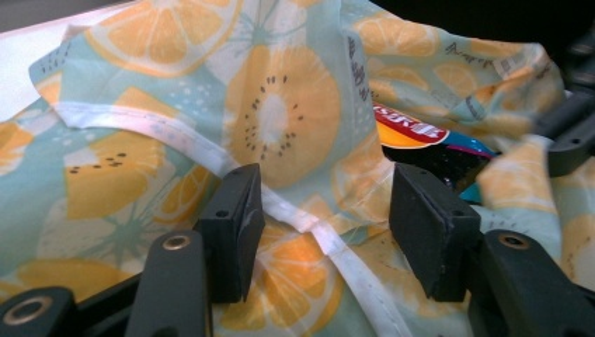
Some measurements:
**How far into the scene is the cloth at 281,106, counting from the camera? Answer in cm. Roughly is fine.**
10 cm.

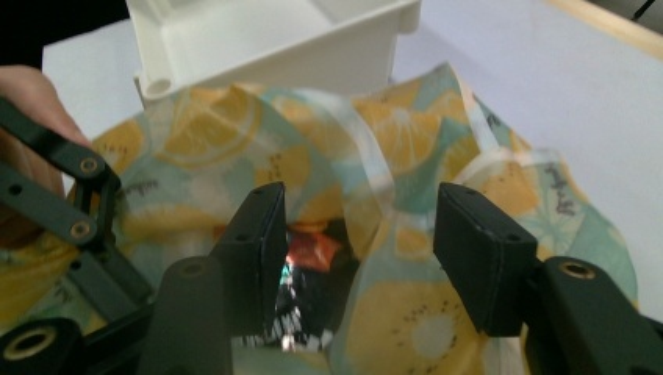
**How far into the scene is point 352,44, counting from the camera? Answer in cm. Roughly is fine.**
23 cm.

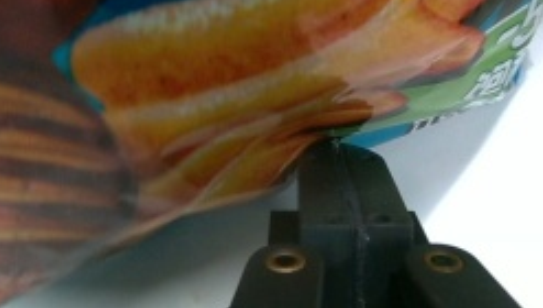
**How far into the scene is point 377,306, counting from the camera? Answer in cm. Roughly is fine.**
8 cm.

